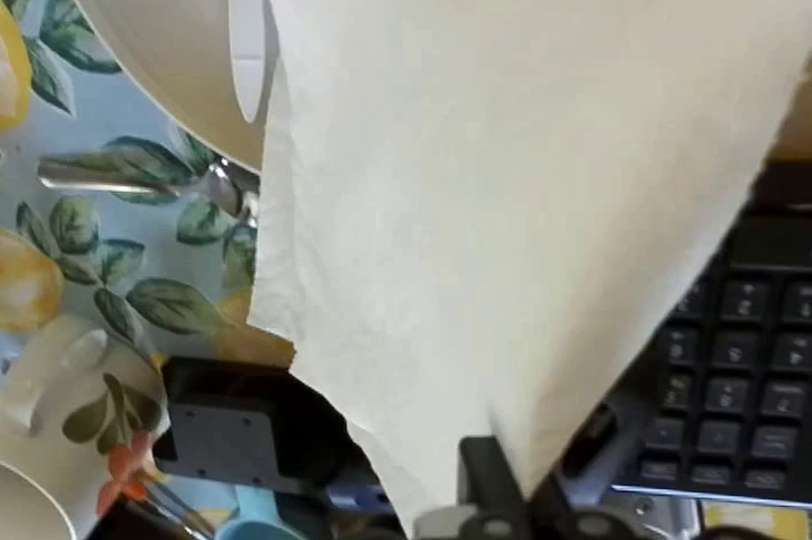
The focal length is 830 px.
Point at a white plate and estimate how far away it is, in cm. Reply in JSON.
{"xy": [159, 17], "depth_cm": 28.3}
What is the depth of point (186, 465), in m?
0.428
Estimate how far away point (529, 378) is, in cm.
15.7
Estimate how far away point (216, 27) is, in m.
0.288
